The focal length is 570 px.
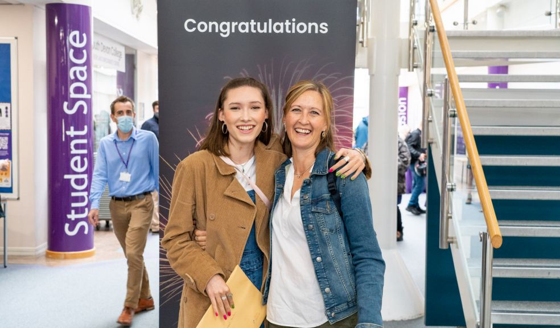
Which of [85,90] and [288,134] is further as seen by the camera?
[85,90]

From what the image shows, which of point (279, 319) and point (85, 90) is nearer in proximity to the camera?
point (279, 319)

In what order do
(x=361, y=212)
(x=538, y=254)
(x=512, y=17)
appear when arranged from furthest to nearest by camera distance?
(x=512, y=17) > (x=538, y=254) > (x=361, y=212)

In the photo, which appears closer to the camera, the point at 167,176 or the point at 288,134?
the point at 288,134

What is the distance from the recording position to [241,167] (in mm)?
2082

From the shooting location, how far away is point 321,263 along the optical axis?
184cm

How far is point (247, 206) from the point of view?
2.00m

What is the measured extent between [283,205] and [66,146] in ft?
17.0

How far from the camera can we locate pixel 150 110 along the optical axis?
13648mm

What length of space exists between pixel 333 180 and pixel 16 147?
584cm

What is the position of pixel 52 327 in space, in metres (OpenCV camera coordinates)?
(-1.80, 1.29, 4.53)

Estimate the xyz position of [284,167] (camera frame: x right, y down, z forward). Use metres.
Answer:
(0.02, 0.01, 2.02)

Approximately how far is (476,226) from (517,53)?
2257 mm

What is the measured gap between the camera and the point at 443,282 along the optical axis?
4574 millimetres

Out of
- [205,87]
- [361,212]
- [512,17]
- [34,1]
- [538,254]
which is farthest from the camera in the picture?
[512,17]

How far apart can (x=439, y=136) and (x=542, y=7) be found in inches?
164

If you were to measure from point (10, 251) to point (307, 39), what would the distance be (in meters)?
4.96

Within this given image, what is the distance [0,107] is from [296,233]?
5.91 meters

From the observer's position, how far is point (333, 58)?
3490 millimetres

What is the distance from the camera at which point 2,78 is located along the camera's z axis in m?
6.64

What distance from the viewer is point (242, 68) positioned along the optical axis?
3.53 metres

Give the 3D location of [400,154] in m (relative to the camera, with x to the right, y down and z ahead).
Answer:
(1.76, -0.15, 8.34)

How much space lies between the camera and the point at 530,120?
4.65m
